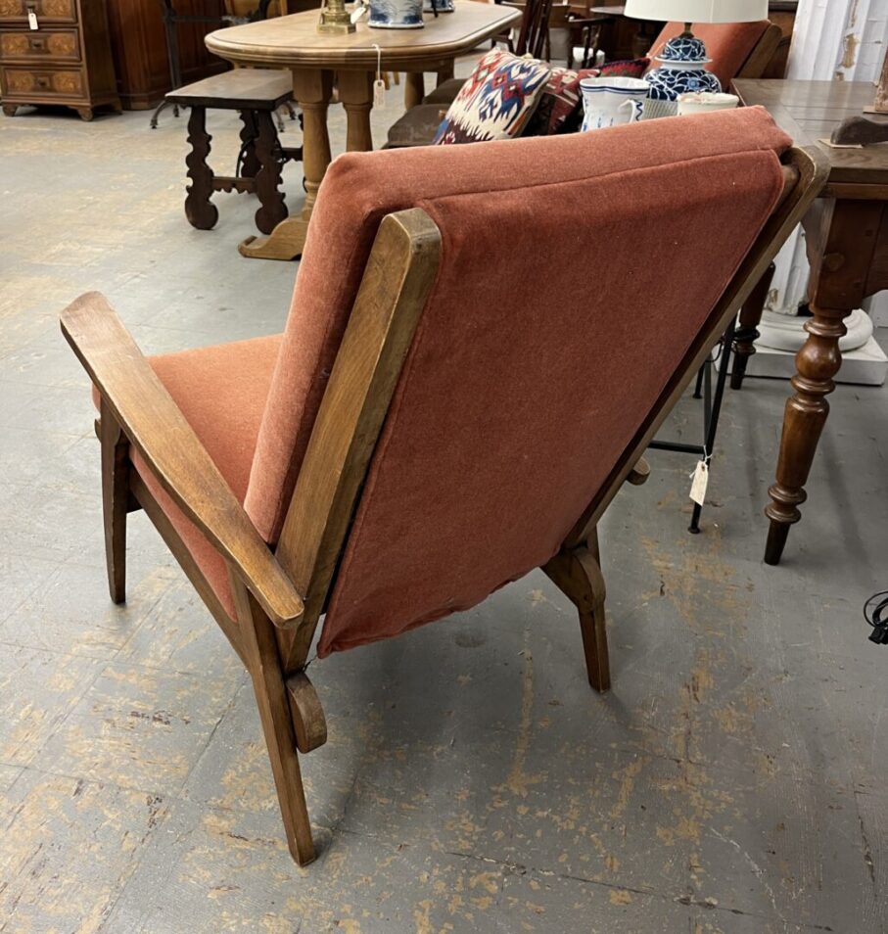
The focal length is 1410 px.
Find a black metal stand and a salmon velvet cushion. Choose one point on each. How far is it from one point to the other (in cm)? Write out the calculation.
Black metal stand: pixel (707, 414), depth ≈ 307.6 cm
Salmon velvet cushion: pixel (487, 348), depth ≈ 187.8 cm
Offset in the image plane ≈ 51.8 cm
Depth offset = 307.6 − 187.8 = 119.8 cm
Distance = √(offset in the image plane² + depth offset²) = √(51.8² + 119.8²) = 130.5 cm
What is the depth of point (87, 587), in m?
2.869
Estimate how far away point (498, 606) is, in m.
2.858
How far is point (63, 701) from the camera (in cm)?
258.5
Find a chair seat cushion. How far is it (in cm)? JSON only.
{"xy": [218, 428], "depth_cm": 241.1}
